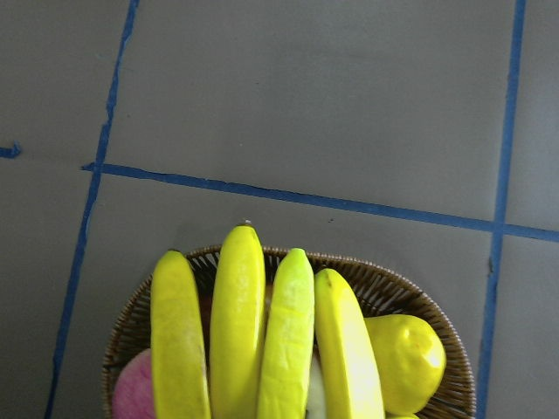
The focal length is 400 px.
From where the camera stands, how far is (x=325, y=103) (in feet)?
1.34

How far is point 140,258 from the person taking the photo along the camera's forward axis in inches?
15.81

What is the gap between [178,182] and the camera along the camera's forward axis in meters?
0.41

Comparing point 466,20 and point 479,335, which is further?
point 466,20

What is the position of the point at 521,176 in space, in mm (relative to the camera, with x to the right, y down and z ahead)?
(233, -30, 391)

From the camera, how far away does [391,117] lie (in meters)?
0.40

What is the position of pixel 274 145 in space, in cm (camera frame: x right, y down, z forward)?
(-0.6, -6.3, 40.7)

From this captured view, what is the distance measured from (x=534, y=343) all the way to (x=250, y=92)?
365 mm

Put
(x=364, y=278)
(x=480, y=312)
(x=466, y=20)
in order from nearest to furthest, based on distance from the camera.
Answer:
(x=364, y=278)
(x=480, y=312)
(x=466, y=20)

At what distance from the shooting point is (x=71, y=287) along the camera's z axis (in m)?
0.40

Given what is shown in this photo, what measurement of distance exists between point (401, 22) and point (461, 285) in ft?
0.89

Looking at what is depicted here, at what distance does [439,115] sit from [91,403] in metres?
0.44

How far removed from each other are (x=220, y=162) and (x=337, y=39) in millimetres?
175

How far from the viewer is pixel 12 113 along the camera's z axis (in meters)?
0.43

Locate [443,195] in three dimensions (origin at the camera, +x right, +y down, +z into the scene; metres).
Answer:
(0.158, -0.012, 0.393)

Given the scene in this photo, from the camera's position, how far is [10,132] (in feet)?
1.39

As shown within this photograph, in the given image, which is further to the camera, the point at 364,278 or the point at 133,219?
the point at 133,219

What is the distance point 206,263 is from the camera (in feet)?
1.18

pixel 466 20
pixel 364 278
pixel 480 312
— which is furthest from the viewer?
pixel 466 20

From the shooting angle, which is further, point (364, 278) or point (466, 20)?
point (466, 20)

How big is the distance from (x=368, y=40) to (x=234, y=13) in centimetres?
14.3

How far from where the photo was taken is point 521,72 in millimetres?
402

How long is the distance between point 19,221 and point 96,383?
0.596 ft
